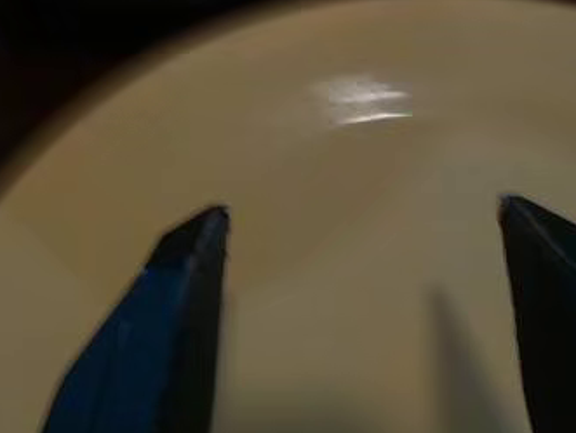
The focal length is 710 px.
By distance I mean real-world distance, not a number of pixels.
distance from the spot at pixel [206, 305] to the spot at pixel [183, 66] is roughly 10.5 centimetres
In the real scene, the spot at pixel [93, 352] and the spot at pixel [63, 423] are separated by 0.9 centimetres, point to point.
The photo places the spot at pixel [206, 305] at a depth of 9.3 centimetres.
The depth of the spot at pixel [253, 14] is 19.2 centimetres.
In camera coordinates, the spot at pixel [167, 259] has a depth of 8.9 centimetres.
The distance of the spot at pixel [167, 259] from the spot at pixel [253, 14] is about 11.9 centimetres.
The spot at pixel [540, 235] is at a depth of 9.4 centimetres.
